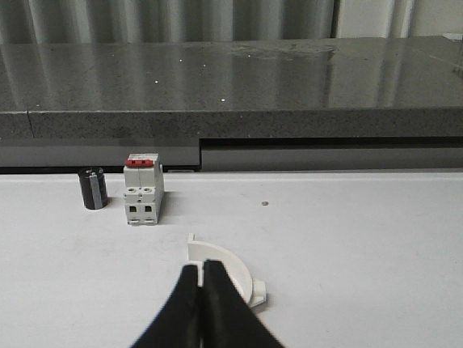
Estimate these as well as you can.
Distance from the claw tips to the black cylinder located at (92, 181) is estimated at 38.8 cm.
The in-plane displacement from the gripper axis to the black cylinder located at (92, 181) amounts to 13.7 cm to the left and 9.3 cm down.
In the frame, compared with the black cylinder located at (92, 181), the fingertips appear lower.
